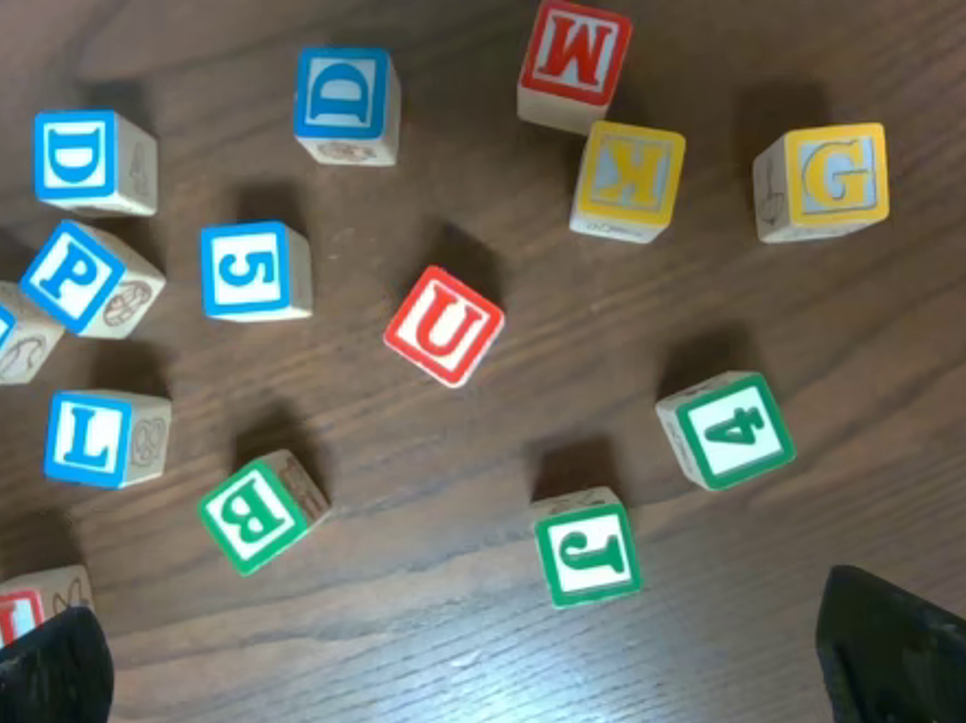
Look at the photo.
Centering the tool tip on the yellow-faced cube at pixel 629,174 calls for a sideways translation of 6.0 cm to the right.
The tool-frame vertical offset from the gripper line to the yellow-faced cube at pixel 629,174 comes out to 4.0 cm up.
Of the blue-lettered cube at pixel 93,152 and the red-lettered cube at pixel 443,329, the one with less distance to the fingertips is the red-lettered cube.
The axial distance from the jaws to the yellow-faced cube at pixel 629,174 is 16.3 cm.
